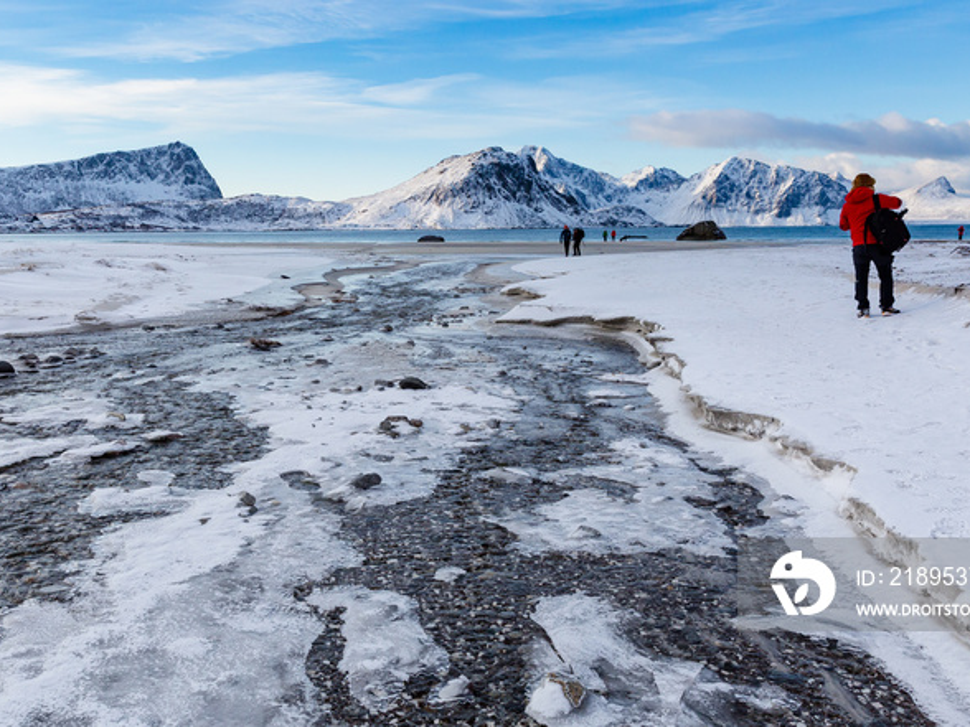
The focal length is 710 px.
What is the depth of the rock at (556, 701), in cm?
323.8
